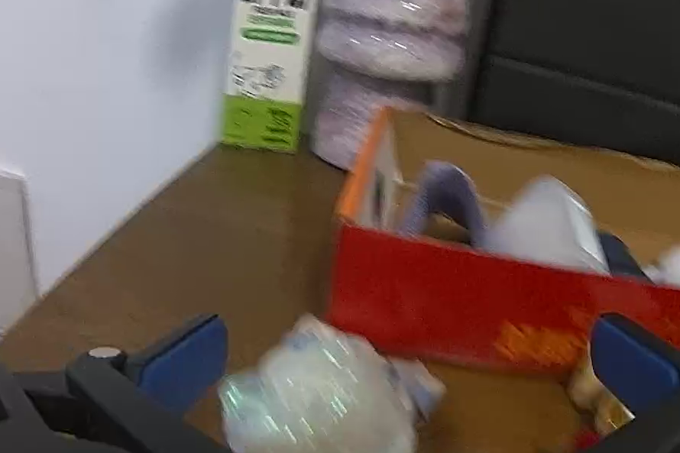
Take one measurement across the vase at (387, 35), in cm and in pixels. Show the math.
Actual size ≈ 12.9 cm
Edges: (319, 25), (466, 47)
Apparent size = √((466 - 319)² + (47 - 25)²) = 149 px
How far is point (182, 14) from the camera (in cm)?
59.2
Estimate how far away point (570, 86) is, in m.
0.47
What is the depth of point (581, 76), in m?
0.47
